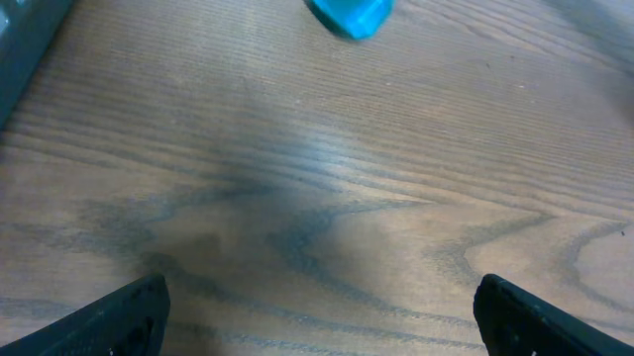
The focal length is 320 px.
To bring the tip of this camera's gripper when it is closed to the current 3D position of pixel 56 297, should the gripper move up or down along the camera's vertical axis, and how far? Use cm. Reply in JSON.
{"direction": "down", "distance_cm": 2.1}

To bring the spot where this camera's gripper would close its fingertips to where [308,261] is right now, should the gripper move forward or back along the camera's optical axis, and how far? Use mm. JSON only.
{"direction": "forward", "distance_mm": 90}

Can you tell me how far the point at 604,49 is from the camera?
368mm

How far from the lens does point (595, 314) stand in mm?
230

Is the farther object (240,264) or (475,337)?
(475,337)

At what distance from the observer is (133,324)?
3.30 inches

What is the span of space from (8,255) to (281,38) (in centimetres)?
20.3

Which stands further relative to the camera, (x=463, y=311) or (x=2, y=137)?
(x=463, y=311)

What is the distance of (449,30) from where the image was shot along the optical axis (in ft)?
0.983

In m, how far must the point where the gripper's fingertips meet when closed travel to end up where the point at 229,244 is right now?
0.094

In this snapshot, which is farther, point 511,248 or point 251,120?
point 511,248

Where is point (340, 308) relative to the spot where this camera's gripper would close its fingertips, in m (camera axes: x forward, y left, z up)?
(0.085, -0.013, -0.039)

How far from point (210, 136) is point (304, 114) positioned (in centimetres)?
6.4

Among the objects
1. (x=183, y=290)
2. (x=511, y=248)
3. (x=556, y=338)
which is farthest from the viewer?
(x=511, y=248)

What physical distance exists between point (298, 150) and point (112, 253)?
117 millimetres

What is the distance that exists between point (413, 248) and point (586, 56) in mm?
329

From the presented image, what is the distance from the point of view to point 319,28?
253 millimetres

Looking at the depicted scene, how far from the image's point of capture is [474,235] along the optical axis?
224mm

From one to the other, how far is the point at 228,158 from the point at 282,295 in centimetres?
8.5

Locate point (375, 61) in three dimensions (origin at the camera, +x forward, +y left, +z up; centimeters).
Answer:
(25.7, -4.5, 9.4)

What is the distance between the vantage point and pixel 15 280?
14.4cm

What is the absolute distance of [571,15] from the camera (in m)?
0.376

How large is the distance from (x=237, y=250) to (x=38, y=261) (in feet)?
0.298

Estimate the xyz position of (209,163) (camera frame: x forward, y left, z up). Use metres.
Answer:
(0.189, 0.064, 0.009)

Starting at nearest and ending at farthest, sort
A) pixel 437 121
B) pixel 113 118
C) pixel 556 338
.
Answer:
pixel 556 338
pixel 113 118
pixel 437 121

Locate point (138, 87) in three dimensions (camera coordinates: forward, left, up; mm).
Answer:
(193, 109, 55)

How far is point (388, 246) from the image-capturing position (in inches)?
7.99
